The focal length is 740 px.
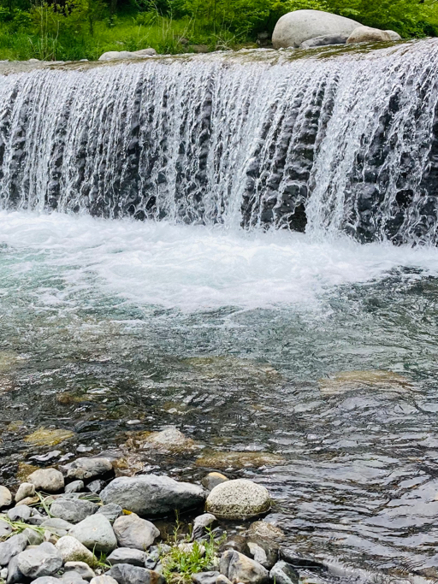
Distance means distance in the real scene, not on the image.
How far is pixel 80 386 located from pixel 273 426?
1188 millimetres

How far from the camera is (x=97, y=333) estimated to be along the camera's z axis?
5218mm

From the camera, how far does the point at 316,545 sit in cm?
280

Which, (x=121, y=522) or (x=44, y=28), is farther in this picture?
(x=44, y=28)

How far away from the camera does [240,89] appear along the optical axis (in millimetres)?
8581

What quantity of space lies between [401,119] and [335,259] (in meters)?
1.65

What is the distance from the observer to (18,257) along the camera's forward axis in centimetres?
743

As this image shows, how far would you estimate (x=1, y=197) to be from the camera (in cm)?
985

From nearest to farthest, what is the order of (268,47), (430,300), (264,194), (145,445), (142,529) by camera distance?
(142,529) → (145,445) → (430,300) → (264,194) → (268,47)

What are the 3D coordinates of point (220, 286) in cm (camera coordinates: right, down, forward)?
(0, -4, 637)

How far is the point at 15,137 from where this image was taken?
9809 millimetres

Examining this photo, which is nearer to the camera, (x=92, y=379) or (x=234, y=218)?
(x=92, y=379)

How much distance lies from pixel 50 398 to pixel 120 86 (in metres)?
6.06

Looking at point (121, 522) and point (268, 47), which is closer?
point (121, 522)

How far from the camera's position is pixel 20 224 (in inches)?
355

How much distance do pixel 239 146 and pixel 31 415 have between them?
532cm

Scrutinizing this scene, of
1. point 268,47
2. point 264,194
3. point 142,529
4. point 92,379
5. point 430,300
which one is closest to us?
point 142,529

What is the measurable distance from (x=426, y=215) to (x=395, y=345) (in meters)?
3.01

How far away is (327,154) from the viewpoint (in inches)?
316

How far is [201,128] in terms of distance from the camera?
28.8ft

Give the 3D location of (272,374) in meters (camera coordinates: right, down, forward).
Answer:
(0.32, 0.50, 4.51)

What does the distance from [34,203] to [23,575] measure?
780cm

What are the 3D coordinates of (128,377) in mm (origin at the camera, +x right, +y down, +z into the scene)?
(-553, 522, 4453)
